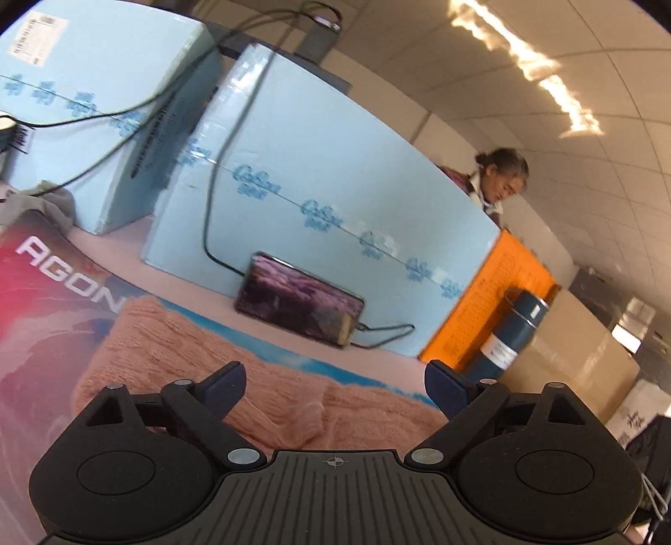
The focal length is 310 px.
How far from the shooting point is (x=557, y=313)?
1.724 ft

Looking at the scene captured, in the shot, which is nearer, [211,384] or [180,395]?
[180,395]

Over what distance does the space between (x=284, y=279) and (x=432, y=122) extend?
421.3cm

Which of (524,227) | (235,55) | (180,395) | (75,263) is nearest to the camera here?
(180,395)

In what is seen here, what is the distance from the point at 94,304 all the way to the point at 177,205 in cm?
14.1

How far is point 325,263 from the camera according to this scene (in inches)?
15.26

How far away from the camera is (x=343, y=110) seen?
30.9 centimetres

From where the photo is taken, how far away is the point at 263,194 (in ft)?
1.07

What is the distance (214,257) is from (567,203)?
4.54 m

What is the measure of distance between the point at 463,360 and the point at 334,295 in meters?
0.33

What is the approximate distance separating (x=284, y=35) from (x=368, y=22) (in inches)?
51.49

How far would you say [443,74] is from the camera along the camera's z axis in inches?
100.25

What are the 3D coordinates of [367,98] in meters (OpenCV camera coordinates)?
(0.391, -2.415, 3.433)

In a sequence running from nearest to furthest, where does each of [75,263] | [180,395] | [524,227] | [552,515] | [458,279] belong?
[552,515]
[180,395]
[75,263]
[458,279]
[524,227]

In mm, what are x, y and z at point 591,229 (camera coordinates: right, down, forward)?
(3636, -845, 3313)

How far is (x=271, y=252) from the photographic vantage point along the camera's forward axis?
357 mm

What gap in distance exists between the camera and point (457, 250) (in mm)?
459

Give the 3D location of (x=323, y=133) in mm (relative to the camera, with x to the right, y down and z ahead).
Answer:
(-14, -172, 316)

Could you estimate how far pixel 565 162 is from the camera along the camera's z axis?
8.124 feet

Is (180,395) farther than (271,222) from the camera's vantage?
No

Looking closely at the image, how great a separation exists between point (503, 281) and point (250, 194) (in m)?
0.46

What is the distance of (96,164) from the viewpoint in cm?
25.0

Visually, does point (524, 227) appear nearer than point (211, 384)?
No
